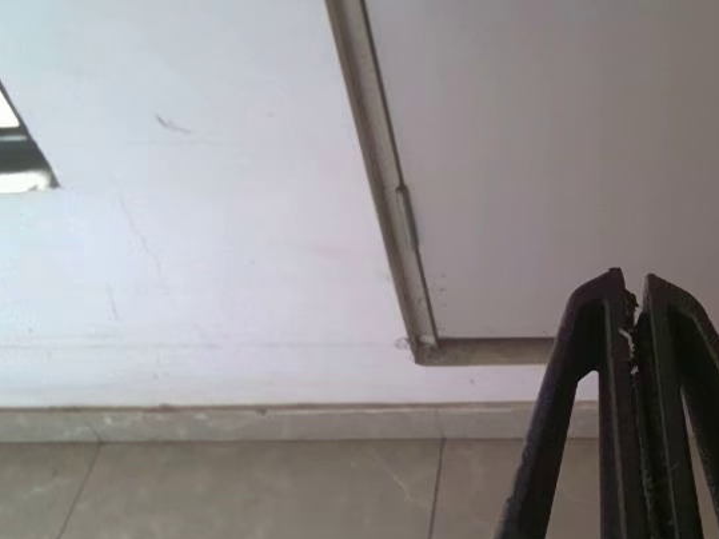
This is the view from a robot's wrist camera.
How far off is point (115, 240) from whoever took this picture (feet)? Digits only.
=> 4.2
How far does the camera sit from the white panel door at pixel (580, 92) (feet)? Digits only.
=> 3.3
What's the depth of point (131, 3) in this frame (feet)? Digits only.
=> 3.3
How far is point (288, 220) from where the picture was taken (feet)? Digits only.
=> 3.9
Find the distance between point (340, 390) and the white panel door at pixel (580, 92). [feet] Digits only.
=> 2.1
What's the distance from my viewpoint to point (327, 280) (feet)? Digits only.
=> 4.1
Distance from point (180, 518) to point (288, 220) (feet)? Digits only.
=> 1.9
